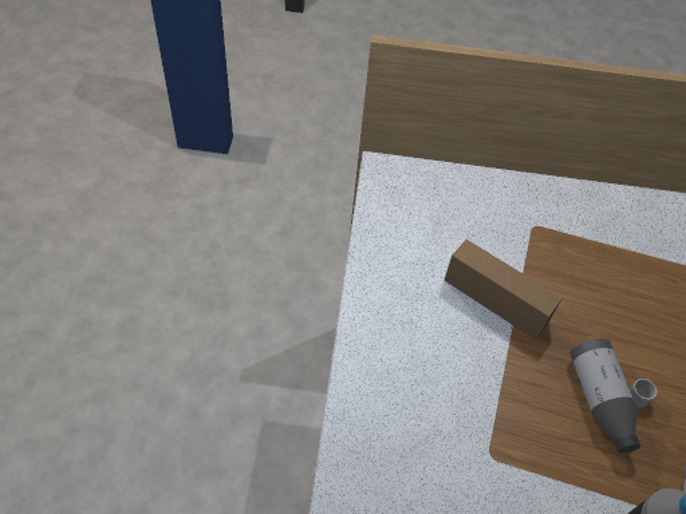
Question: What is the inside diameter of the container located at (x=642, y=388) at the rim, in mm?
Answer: 29 millimeters.

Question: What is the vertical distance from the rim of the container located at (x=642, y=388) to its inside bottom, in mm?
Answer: 24 millimeters.

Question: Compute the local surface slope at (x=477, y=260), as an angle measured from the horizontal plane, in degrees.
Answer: 1 degree.

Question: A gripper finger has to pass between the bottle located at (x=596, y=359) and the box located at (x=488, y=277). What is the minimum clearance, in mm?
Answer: 49 millimeters.

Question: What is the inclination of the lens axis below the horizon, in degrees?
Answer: 54 degrees.

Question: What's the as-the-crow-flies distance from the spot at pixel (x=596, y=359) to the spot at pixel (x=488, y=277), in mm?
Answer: 184 millimeters.

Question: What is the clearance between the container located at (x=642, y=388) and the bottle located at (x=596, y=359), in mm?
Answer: 13 millimeters.

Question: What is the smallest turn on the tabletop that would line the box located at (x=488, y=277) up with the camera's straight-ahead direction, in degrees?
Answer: 56 degrees.

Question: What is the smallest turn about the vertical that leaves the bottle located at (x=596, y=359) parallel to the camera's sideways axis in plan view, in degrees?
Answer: 82 degrees.

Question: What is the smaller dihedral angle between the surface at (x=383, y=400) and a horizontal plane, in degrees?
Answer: 0 degrees.

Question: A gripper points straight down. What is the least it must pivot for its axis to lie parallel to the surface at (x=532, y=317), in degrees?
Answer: 0 degrees.

